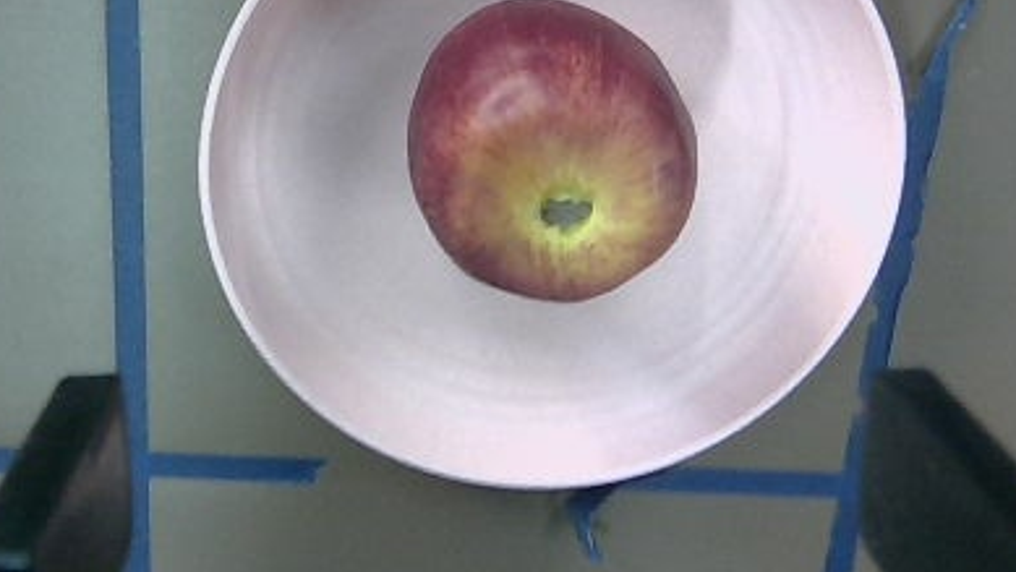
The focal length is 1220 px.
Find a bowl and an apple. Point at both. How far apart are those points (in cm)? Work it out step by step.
Bowl: at (476, 382), depth ≈ 37.7 cm
Apple: at (552, 134), depth ≈ 28.4 cm
Offset across the image ≈ 7.9 cm
Depth offset = 37.7 - 28.4 = 9.3 cm
Total distance = √(offset across the image² + depth offset²) = √(7.9² + 9.3²) = 12.2 cm
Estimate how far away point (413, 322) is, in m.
0.373
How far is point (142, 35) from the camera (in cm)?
35.4
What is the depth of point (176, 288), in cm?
38.1
